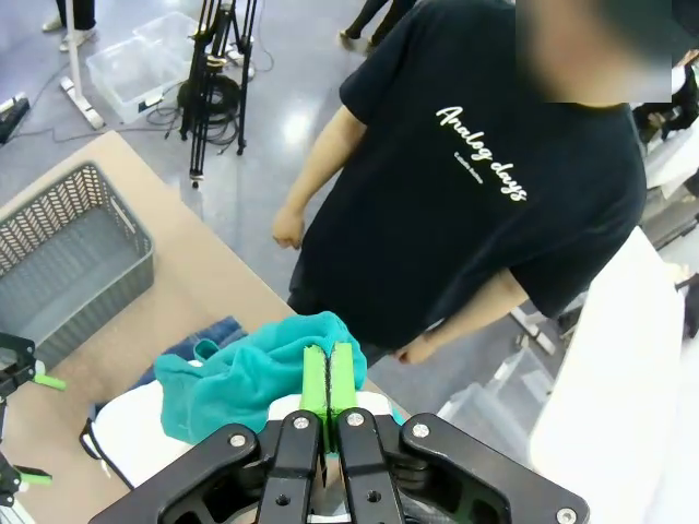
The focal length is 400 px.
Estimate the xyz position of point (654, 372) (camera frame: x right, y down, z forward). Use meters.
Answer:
(1.025, 0.338, 1.021)

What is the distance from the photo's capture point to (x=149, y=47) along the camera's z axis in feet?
5.71

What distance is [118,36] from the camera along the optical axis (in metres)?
1.92

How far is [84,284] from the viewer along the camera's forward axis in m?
0.57

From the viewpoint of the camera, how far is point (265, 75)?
2119 mm

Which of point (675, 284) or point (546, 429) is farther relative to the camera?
point (675, 284)

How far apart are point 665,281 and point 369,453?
5.800ft

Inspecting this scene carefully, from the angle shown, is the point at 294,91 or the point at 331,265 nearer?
the point at 331,265

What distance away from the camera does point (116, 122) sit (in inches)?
65.22

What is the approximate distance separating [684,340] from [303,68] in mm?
2678

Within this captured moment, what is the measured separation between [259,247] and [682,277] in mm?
1920

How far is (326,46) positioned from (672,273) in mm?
2512

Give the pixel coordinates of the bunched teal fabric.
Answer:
(241, 377)

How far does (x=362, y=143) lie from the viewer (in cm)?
58.3

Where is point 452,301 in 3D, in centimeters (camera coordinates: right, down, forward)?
(16.2, 4.7, 61.3)

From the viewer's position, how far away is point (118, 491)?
1.524 feet

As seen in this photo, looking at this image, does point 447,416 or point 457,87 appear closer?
point 457,87

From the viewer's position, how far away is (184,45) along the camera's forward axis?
191.5 centimetres
